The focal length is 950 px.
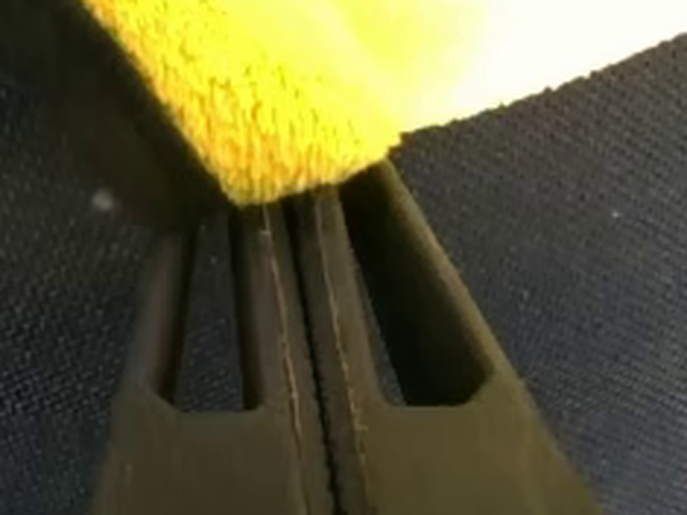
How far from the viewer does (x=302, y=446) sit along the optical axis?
0.084 m

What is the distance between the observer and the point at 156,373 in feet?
0.295

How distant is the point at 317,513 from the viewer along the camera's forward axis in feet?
0.263

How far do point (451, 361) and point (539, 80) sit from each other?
0.068m

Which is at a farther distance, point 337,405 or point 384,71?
point 384,71

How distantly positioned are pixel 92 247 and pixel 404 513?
0.059 metres

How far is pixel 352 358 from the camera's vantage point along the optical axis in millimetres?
92

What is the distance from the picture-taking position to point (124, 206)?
0.395 ft

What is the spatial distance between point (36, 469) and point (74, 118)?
49mm

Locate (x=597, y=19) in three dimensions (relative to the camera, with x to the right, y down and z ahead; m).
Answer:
(0.037, -0.036, 0.153)

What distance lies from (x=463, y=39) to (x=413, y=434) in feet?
0.236

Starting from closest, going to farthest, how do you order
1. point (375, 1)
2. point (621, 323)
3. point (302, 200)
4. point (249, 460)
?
point (249, 460)
point (302, 200)
point (375, 1)
point (621, 323)

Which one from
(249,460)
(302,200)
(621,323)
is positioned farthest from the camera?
(621,323)

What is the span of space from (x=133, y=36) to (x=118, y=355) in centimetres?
4.5

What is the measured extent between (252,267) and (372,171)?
2.2 cm

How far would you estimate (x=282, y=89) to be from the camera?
110 mm

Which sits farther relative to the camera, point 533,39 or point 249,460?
point 533,39

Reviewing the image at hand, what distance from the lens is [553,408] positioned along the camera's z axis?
0.573 feet

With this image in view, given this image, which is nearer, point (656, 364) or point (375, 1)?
point (375, 1)

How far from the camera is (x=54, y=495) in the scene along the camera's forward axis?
0.127m

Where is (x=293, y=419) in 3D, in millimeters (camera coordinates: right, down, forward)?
(-5, 14, 86)

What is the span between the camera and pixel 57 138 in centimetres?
11.4

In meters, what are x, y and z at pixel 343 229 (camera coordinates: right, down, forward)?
(0.000, -0.003, 0.106)
